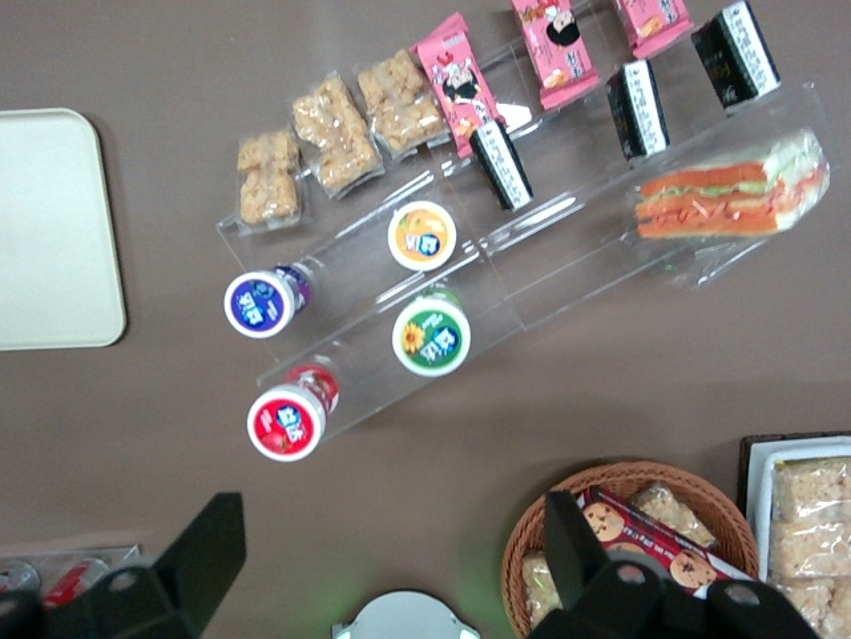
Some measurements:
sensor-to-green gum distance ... 36.2 cm.
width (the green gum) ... 5.7 cm.
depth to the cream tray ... 58.7 cm.
